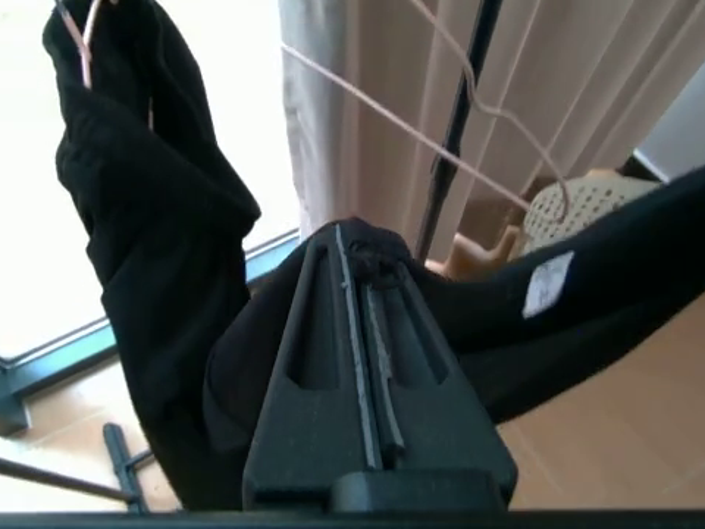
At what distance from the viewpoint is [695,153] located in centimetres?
145.3

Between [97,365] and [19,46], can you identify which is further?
[97,365]

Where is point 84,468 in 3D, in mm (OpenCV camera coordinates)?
(-673, 512, 1151)

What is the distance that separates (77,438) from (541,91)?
1.37 m

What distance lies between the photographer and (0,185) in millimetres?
798

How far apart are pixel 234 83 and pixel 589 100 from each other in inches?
30.61

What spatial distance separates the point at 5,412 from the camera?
107.1 centimetres

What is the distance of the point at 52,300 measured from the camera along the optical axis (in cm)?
110.5

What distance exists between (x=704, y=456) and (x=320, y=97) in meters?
1.25

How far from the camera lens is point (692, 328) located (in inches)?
54.68

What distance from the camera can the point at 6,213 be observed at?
0.85 metres

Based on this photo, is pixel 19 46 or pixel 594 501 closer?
pixel 19 46

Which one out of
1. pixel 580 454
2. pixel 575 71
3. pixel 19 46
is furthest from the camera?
pixel 580 454

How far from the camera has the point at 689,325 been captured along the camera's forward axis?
54.84 inches

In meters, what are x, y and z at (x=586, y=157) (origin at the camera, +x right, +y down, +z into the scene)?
(0.610, -0.280, 1.313)

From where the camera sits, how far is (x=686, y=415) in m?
1.27

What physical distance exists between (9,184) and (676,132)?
1.70 meters

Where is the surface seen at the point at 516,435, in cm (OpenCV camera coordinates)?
(40.4, 42.7, 123.3)

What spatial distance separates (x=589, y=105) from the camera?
3.678 ft

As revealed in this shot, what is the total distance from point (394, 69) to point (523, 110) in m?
0.43

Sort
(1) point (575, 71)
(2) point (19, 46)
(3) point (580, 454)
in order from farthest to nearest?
(3) point (580, 454) → (1) point (575, 71) → (2) point (19, 46)

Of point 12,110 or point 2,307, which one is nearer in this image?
point 12,110

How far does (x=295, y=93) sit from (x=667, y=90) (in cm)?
116.3
